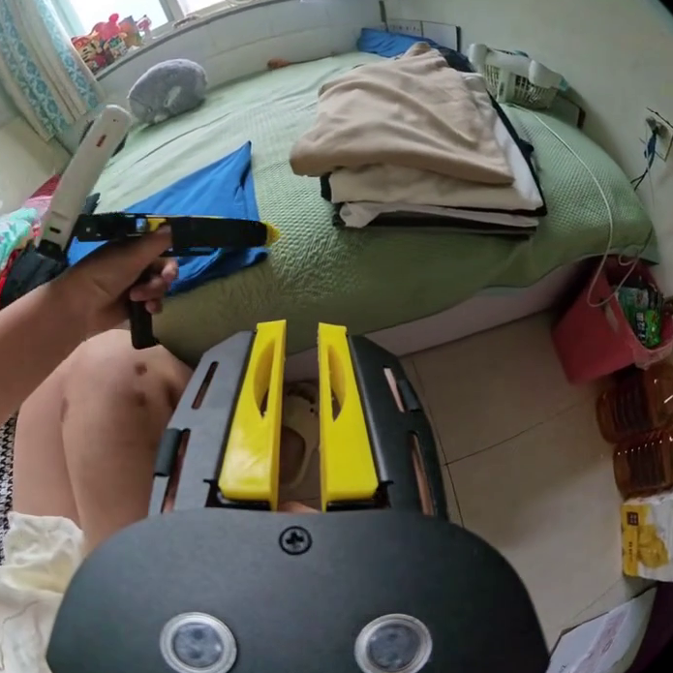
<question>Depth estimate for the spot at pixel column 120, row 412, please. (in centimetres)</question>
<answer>19.9 centimetres</answer>
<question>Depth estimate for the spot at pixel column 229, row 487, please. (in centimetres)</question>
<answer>5.7 centimetres</answer>
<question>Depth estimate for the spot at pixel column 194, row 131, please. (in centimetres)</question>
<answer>61.1 centimetres</answer>
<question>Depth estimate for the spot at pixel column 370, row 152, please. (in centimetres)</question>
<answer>21.4 centimetres</answer>
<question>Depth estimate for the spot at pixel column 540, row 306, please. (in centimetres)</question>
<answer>67.0 centimetres</answer>
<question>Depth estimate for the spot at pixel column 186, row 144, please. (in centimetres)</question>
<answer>54.6 centimetres</answer>
